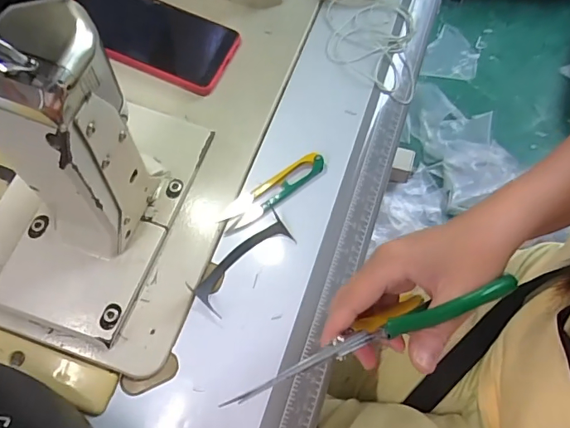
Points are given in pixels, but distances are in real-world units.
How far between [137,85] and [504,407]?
412 mm

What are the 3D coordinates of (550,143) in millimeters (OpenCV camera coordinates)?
(729, -192, 1290)

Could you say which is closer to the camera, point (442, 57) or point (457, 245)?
point (457, 245)

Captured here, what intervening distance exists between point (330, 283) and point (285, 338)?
2.26 inches

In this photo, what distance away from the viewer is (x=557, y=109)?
1323mm

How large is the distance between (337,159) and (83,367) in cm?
25.9

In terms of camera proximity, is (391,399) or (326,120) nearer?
(326,120)

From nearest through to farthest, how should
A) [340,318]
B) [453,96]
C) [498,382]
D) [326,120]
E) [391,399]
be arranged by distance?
[340,318]
[498,382]
[326,120]
[391,399]
[453,96]

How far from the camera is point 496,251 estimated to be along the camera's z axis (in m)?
0.281

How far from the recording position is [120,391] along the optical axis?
0.336 meters

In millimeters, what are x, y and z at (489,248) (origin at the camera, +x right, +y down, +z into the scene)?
(122, 21, 280)

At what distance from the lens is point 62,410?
0.290m

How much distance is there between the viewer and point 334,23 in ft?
1.564

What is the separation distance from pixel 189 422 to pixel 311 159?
0.225 metres

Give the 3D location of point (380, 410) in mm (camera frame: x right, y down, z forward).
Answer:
(90, 186, 442)

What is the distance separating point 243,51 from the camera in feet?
1.493

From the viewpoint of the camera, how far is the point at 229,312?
0.357 m

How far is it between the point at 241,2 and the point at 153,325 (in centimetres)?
33.2

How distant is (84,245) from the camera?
13.80 inches

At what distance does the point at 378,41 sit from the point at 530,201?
0.787ft

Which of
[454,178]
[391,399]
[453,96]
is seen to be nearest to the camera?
[391,399]

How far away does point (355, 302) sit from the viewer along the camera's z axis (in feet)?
0.914

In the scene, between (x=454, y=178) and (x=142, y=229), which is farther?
(x=454, y=178)
